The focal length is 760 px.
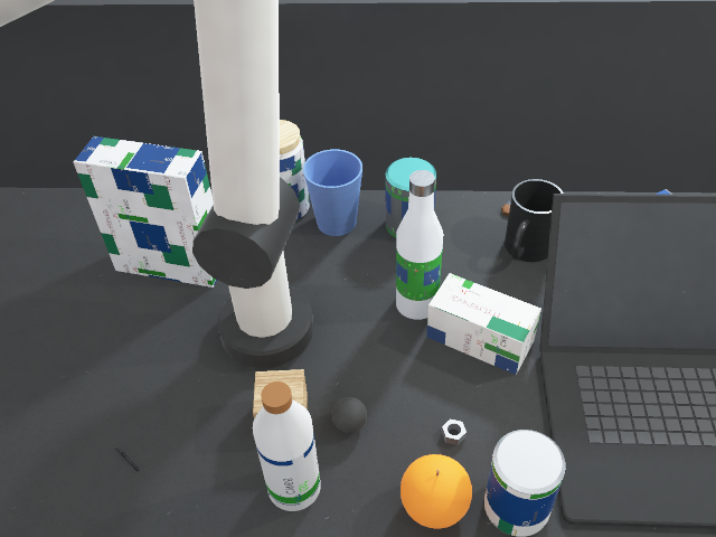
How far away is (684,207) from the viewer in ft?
3.00

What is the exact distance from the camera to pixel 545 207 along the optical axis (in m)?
1.12

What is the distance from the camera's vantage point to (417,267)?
0.98 meters

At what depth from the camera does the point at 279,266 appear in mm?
928

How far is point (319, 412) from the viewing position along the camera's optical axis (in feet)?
3.14

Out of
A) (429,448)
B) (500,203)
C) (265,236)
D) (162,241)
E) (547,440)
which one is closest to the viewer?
(547,440)

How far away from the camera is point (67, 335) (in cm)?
105.4

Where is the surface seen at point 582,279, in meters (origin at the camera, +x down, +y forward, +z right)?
(0.013, 0.954, 0.283)

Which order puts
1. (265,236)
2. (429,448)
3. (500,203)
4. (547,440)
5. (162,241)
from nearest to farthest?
(547,440) → (265,236) → (429,448) → (162,241) → (500,203)

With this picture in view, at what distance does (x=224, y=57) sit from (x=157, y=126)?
0.93 meters

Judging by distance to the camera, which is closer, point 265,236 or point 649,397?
point 265,236

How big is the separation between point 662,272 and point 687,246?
0.04 metres

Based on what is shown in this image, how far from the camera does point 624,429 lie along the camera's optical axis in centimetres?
91.2

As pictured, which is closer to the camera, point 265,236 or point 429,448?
point 265,236

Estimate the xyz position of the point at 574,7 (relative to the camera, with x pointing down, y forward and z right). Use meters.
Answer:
(-0.459, 1.330, 0.380)

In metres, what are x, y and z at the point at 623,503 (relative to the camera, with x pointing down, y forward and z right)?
(0.264, 0.849, 0.298)

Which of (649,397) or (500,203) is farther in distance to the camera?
(500,203)

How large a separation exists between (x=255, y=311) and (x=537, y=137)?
2.715ft

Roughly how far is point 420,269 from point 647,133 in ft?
2.58

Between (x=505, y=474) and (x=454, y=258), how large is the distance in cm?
42.3

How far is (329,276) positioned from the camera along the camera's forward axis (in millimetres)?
1113

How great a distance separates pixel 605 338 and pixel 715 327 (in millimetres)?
137

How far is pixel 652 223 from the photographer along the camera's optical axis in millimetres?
923
